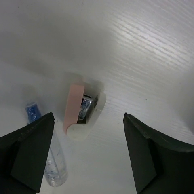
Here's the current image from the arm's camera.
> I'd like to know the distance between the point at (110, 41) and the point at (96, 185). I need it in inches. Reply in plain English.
Around 9in, point to point.
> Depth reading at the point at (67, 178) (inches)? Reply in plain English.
I'd estimate 10in.
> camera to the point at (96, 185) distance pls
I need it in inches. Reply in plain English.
The depth is 11in.
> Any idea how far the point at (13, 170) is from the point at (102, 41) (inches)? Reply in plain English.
Estimated: 5in.
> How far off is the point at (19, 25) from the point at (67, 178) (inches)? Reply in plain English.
roughly 9in
